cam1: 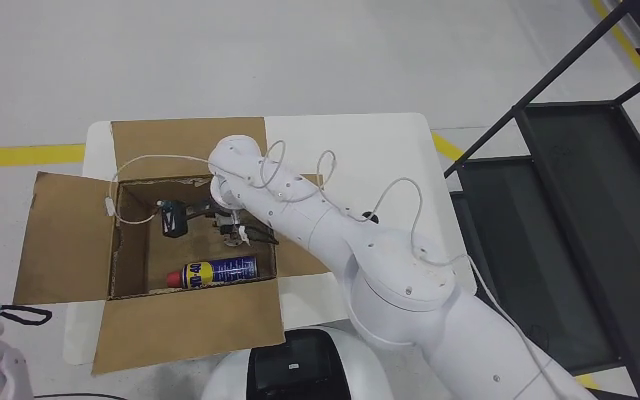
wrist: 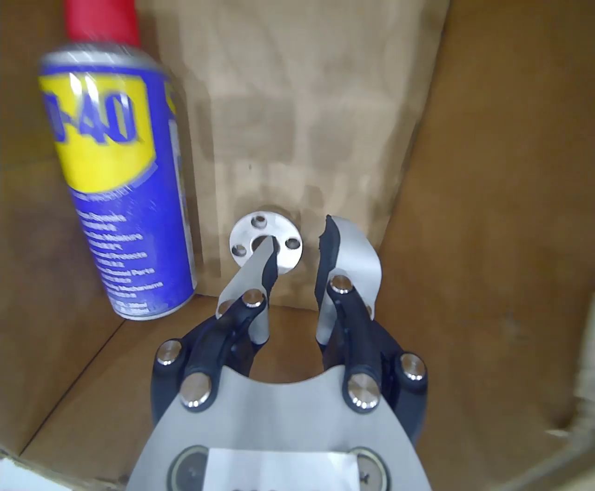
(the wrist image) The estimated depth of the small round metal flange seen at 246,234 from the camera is 17.5 cm.
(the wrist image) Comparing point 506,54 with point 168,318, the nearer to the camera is point 506,54.
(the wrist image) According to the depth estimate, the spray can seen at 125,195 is 12.0 cm from the camera.
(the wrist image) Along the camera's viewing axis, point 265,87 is 14.1 cm out.
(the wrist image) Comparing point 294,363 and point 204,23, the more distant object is point 294,363.
